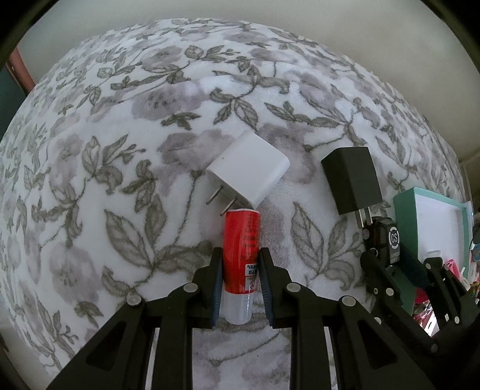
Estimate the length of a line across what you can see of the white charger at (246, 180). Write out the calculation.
Physical size ≈ 3.9 cm
Edges: (217, 157), (266, 196)
Size in the image = sqrt((266 - 217)^2 + (196 - 157)^2) = 63 px
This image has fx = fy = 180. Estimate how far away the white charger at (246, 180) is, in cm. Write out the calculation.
Distance from the camera = focal length * physical size / size in the image = 180 * 3.9 / 63 = 11.1 cm
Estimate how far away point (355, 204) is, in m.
0.119
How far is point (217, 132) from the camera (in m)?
0.147
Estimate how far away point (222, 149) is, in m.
0.143
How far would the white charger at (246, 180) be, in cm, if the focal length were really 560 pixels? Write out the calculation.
Distance from the camera = focal length * physical size / size in the image = 560 * 3.9 / 63 = 34.7 cm
